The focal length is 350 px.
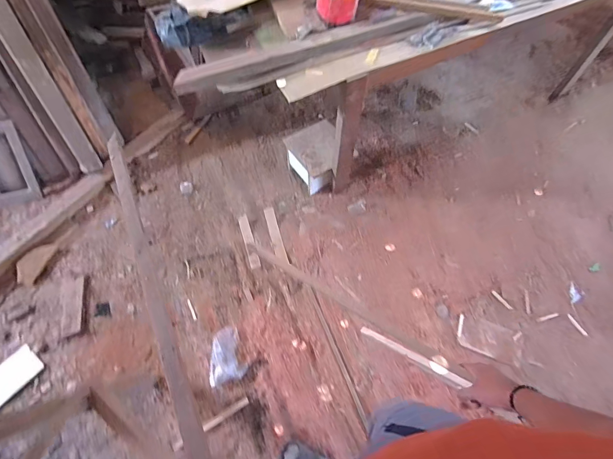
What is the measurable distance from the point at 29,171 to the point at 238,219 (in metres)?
1.097

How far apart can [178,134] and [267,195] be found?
689 millimetres

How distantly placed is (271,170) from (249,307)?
745 mm

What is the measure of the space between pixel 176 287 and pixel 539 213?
5.834 feet

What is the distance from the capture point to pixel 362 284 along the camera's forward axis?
1.594 metres

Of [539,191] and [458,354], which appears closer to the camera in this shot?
[458,354]

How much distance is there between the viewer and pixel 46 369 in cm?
141.7

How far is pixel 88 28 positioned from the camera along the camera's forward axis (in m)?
2.094

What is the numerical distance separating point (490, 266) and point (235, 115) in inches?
62.30

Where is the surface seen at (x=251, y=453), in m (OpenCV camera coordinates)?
(-0.202, 0.818, 1.279)

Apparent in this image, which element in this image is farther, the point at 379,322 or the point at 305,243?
the point at 305,243

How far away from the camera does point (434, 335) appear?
1482 millimetres

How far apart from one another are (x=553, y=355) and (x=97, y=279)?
6.559 ft

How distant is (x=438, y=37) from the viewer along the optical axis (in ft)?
4.244

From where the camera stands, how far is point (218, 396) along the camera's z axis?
1374 mm

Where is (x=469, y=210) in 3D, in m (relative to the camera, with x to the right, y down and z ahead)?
(0.810, -0.096, 1.741)

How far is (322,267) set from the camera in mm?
1644

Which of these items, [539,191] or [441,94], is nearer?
[539,191]

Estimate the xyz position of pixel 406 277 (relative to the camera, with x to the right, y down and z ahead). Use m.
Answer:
(0.457, 0.218, 1.597)

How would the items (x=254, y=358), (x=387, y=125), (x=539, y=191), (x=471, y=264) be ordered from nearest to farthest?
(x=254, y=358) → (x=471, y=264) → (x=539, y=191) → (x=387, y=125)

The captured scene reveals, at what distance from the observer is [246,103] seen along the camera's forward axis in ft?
6.809

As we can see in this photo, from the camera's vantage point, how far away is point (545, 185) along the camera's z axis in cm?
182.8

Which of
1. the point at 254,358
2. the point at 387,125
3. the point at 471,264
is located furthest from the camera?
the point at 387,125
